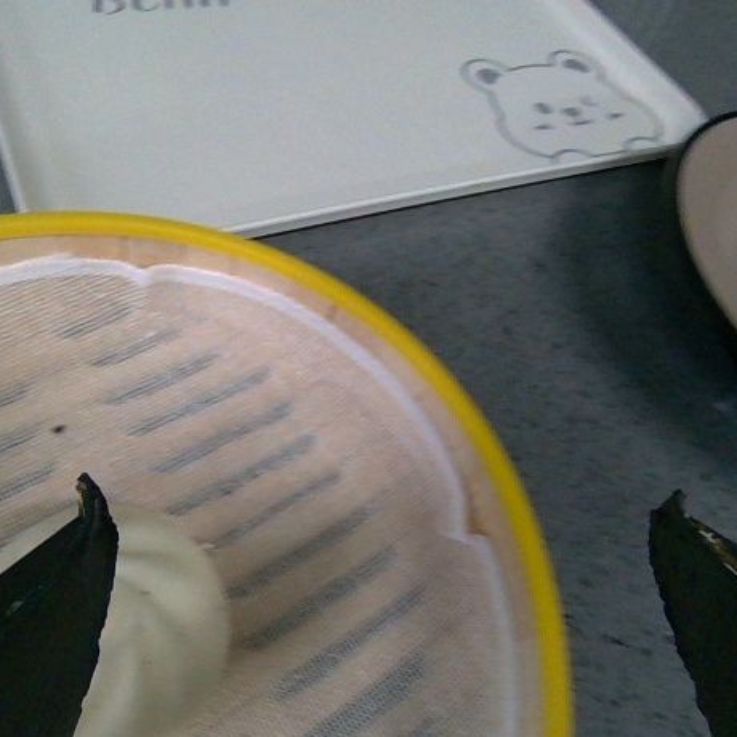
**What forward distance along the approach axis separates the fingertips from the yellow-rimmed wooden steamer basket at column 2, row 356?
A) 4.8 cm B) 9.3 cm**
B

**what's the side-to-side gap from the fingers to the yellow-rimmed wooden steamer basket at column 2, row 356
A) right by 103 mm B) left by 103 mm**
B

